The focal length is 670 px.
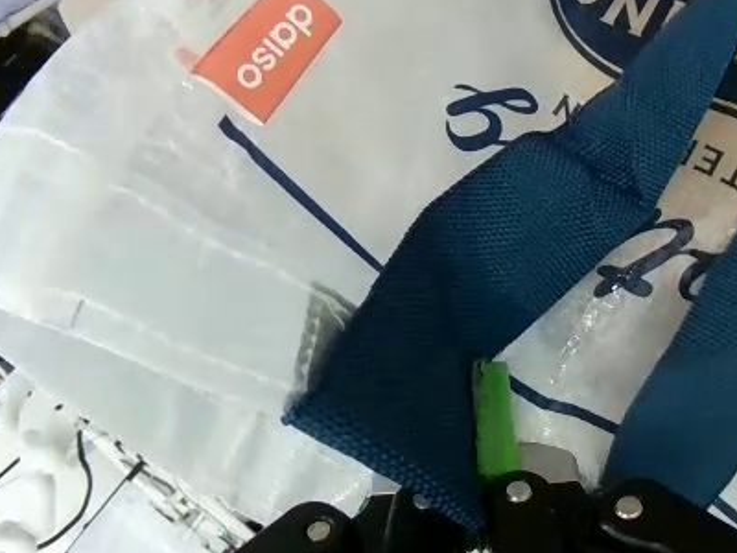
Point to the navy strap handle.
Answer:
(625, 211)

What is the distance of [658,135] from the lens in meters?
0.16

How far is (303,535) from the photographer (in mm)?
96

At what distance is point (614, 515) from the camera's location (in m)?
0.09

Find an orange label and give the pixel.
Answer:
(266,50)

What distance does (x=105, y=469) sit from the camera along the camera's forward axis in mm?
2448

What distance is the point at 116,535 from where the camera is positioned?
2439mm

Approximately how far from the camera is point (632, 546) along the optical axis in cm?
8.9
